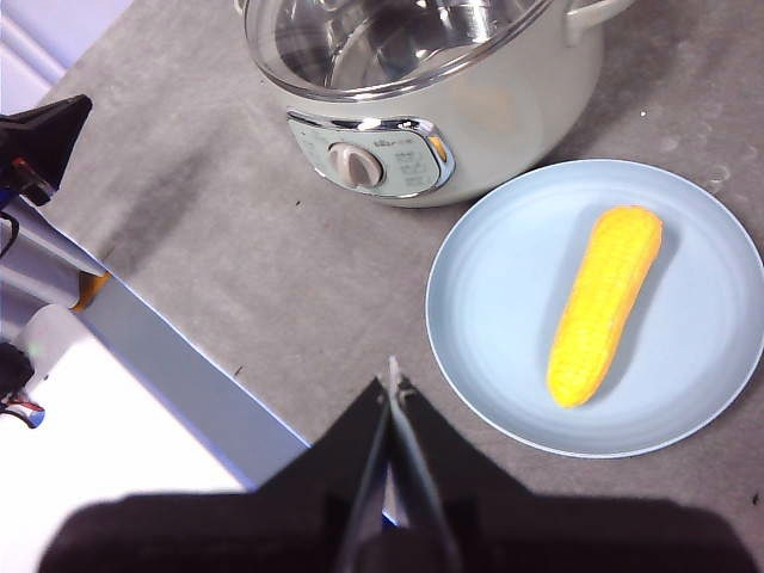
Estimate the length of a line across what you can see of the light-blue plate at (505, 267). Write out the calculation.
Real span ≈ 19.7 cm
Edge pixels: (595, 160), (595, 456)
Span in the image = 456 - 160 = 296 px
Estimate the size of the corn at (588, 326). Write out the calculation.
Real span ≈ 12.9 cm
Edge pixels: (557, 401), (639, 206)
Span in the image = √((639 - 557)² + (401 - 206)²) = 212 px
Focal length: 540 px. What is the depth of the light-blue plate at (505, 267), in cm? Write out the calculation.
Depth = focal length · real span / span in the image = 540 · 19.7 / 296 = 35.9 cm
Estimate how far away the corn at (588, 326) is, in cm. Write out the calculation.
Depth = focal length · real span / span in the image = 540 · 12.9 / 212 = 32.9 cm
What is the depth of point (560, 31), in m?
0.316
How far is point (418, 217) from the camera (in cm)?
43.2
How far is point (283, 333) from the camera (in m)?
0.425
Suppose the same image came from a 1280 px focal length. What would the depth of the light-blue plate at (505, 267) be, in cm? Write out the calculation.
Depth = focal length · real span / span in the image = 1280 · 19.7 / 296 = 85.2 cm
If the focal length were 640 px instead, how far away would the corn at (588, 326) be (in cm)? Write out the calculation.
Depth = focal length · real span / span in the image = 640 · 12.9 / 212 = 38.9 cm
